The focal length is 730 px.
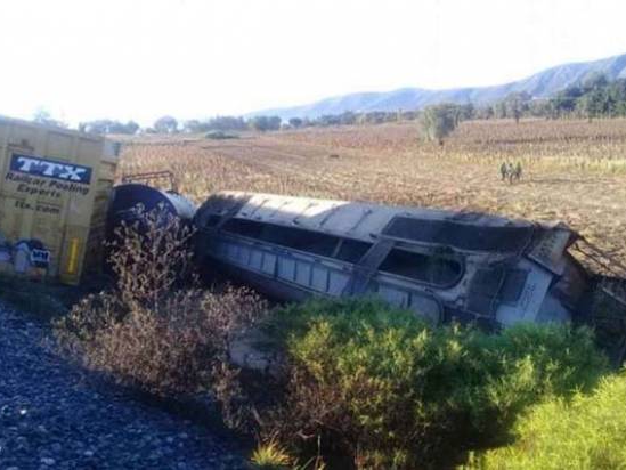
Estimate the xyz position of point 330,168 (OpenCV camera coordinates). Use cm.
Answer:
(82, -321, 3527)

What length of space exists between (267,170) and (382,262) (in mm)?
24371

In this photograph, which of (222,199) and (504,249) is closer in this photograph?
(504,249)

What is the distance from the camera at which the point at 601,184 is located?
79.4 ft

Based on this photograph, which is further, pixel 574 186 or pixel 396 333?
pixel 574 186

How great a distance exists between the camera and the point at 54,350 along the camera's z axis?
8.38 metres

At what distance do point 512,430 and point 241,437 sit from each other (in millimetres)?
2542

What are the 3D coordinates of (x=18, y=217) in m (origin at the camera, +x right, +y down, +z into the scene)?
(-4.79, -0.29, 12.00)

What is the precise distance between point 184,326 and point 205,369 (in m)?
0.48

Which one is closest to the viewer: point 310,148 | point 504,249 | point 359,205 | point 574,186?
point 504,249

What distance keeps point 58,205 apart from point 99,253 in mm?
1452

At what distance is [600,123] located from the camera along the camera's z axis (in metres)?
56.8

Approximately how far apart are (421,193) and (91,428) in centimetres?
1734

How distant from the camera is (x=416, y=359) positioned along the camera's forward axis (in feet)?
19.9

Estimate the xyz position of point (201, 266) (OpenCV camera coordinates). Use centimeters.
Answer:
(-218, 61, 1435)

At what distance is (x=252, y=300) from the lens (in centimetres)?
768

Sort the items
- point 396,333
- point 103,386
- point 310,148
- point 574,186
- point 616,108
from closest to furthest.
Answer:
point 396,333 → point 103,386 → point 574,186 → point 310,148 → point 616,108

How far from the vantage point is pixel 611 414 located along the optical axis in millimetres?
4522

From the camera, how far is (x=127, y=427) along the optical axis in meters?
6.61

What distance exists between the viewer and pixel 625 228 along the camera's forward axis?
51.4 ft

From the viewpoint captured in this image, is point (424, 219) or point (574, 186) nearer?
point (424, 219)

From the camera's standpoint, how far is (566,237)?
9221 millimetres

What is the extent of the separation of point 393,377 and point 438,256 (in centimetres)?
380
